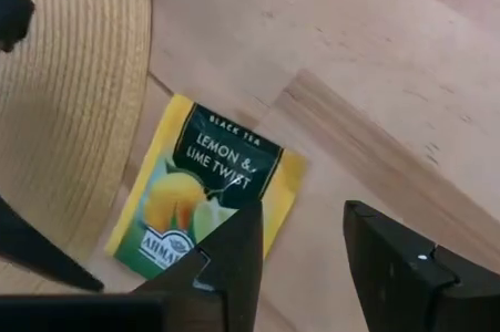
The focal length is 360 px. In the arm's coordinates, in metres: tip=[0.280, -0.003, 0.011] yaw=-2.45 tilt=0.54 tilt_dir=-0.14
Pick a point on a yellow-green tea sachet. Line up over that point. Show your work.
Yellow-green tea sachet: at (215, 167)
Spot straight below the gripper: (328, 215)
Offset right in the image ≈ -0.044 m
Offset up in the image ≈ 0.017 m
Image right, in the arm's axes = (cos(yaw), sin(yaw)) = (cos(-2.45), sin(-2.45)) = (-0.770, -0.638)
Image up, in the arm's axes = (-sin(yaw), cos(yaw)) = (0.638, -0.770)
Move = offset right · image right + offset up · image up = -0.044 · (-0.770, -0.638) + 0.017 · (0.638, -0.770) = (0.045, 0.015) m
Target = tip + move = (0.280, -0.003) + (0.045, 0.015) = (0.325, 0.012) m
Distance to move = √(0.045² + 0.015²) = 0.047 m
Lined up before the move (within 0.02 m)? 0.047 ≥ 0.02, so no
